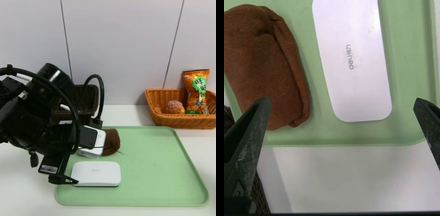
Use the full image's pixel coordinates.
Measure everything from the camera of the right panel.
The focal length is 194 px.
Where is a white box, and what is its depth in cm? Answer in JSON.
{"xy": [356, 75], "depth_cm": 17.7}
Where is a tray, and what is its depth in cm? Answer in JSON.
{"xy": [407, 131], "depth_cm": 20.6}
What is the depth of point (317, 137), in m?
0.251
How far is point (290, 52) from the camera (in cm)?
21.1
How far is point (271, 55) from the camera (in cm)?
20.0
